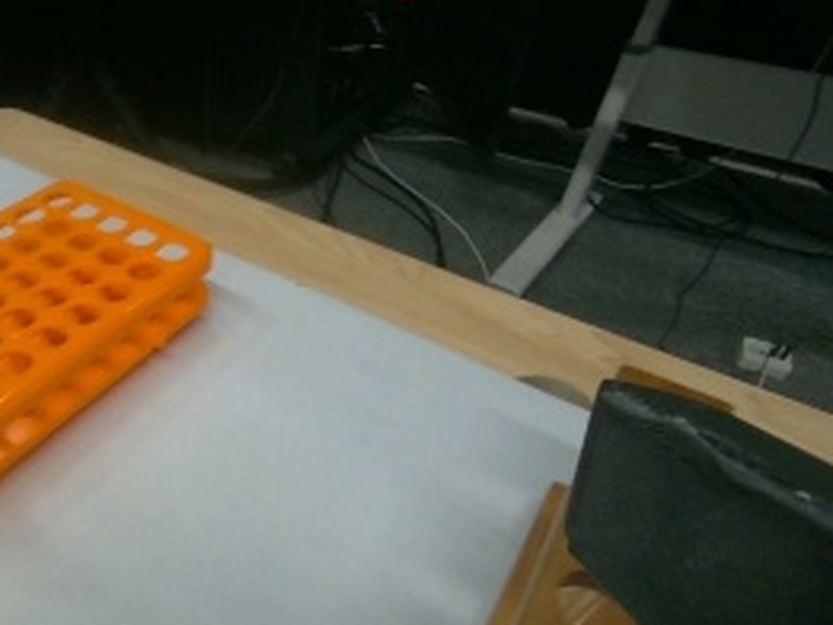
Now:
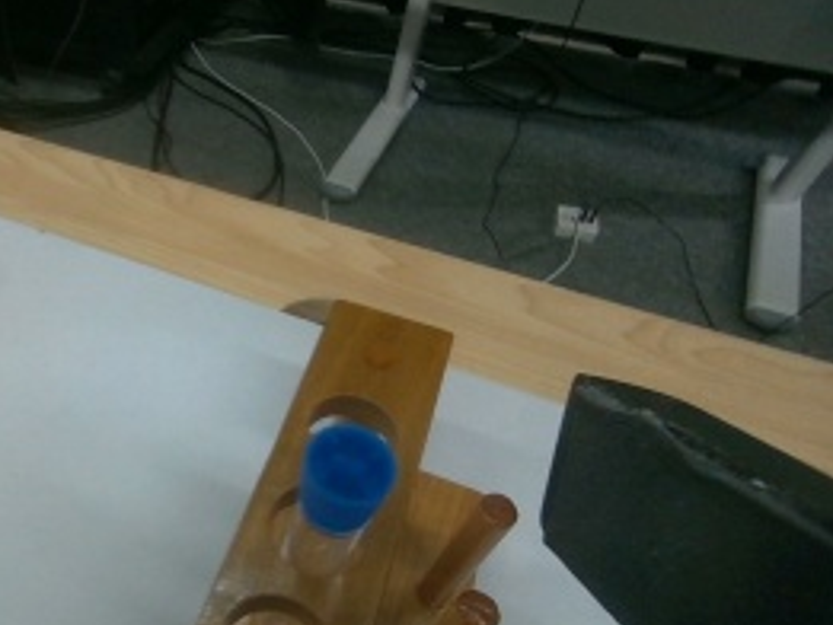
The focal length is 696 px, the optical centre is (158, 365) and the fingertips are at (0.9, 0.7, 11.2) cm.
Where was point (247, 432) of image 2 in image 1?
[497, 478]
